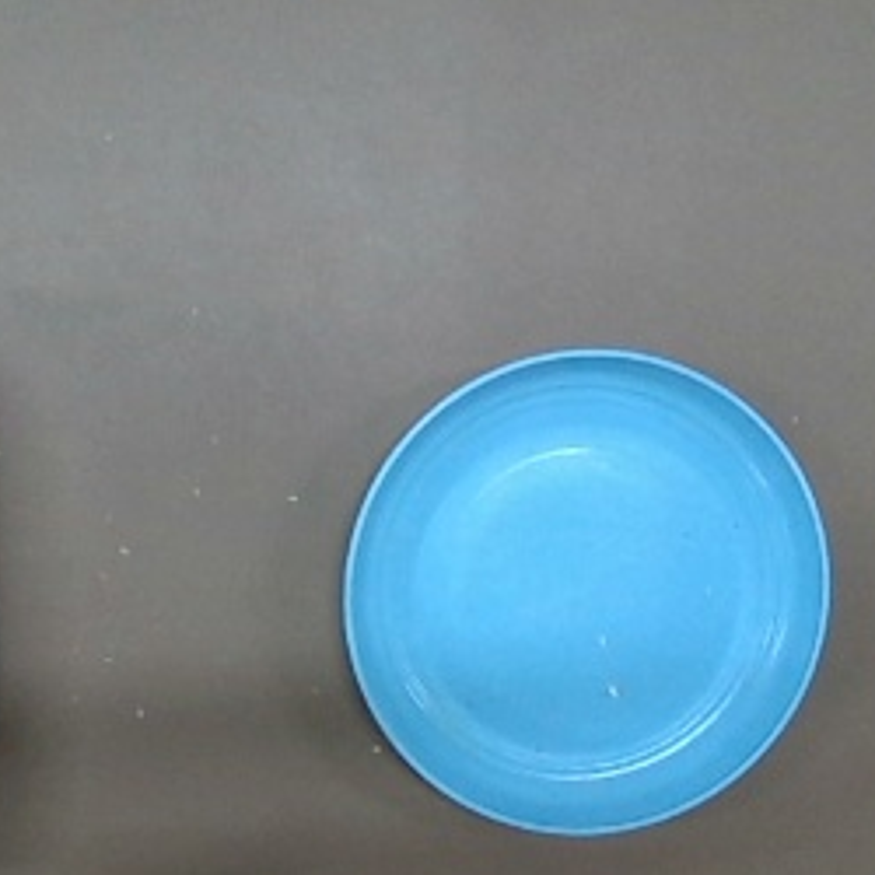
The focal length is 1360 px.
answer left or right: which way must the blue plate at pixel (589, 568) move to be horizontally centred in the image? left
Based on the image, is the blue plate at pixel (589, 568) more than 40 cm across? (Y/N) N
